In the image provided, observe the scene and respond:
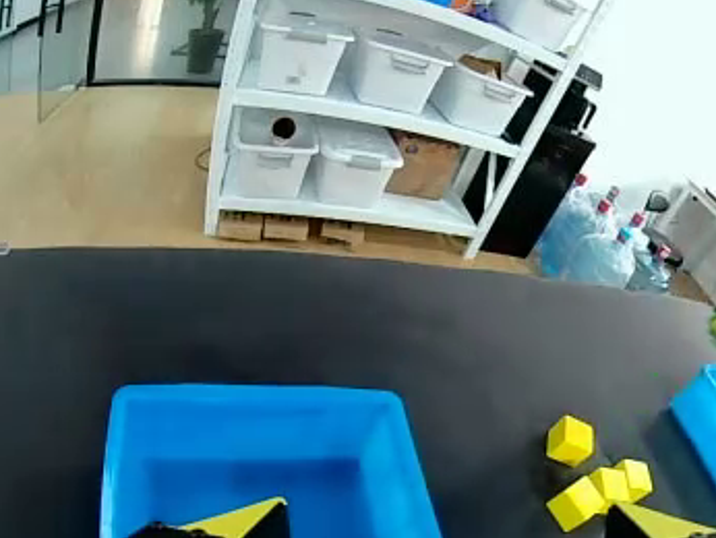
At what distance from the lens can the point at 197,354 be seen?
321 millimetres

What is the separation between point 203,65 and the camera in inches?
100.60

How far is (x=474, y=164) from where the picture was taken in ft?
6.418

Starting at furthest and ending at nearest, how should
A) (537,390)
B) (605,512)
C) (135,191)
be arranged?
(135,191), (537,390), (605,512)

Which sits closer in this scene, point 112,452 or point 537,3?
point 112,452

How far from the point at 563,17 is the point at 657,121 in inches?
50.35

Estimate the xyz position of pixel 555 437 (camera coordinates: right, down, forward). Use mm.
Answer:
(167, 143, 325)

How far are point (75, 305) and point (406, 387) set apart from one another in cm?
30.0

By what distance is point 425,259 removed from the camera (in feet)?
5.813

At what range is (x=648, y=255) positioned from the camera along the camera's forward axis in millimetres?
1616

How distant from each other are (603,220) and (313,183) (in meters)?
1.213

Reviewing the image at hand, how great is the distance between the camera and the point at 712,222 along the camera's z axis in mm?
2402

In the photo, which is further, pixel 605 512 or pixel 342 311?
pixel 342 311

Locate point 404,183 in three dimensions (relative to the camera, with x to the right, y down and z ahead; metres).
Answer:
(0.180, -0.353, 1.759)

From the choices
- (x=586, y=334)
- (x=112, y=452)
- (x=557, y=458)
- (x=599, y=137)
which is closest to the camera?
(x=112, y=452)

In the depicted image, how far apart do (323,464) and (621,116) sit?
248.0 cm

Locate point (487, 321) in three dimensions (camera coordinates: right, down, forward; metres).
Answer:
(0.136, 0.055, 0.443)

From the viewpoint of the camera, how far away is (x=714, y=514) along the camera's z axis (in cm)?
29.5

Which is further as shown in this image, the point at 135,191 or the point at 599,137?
the point at 599,137

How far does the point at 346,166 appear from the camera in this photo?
4.982ft

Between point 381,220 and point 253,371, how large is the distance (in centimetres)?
138.9

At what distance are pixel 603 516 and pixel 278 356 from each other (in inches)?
12.09

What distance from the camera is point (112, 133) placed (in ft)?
6.515
